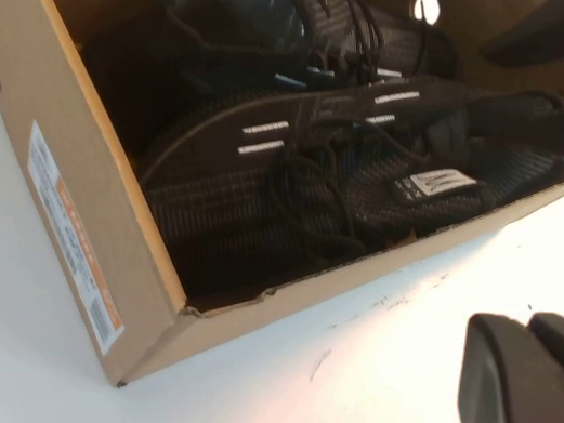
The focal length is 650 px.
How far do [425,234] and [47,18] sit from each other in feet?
0.687

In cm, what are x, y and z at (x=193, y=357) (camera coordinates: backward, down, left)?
(-36.0, 8.1, 4.9)

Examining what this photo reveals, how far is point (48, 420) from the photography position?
31.8 cm

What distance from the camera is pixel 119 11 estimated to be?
39.2cm

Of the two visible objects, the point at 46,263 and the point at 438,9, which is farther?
the point at 438,9

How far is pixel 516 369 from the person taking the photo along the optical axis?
3.49 inches

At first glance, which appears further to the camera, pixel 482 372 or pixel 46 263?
pixel 46 263

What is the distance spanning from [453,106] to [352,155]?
0.234ft

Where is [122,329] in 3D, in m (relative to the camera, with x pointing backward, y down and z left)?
(-0.276, 0.050, 0.067)

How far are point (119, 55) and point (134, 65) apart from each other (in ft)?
0.040

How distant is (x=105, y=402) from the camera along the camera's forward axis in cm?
33.2

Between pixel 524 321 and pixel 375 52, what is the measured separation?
0.219 meters

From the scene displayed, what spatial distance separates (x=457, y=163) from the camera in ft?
1.277

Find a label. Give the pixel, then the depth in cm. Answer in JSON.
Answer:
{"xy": [74, 238], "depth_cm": 30.3}

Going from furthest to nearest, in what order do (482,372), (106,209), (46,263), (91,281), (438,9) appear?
(438,9) → (46,263) → (91,281) → (106,209) → (482,372)

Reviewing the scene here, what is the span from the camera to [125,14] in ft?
1.297

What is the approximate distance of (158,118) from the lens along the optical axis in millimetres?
365

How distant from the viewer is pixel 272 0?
1.169 ft
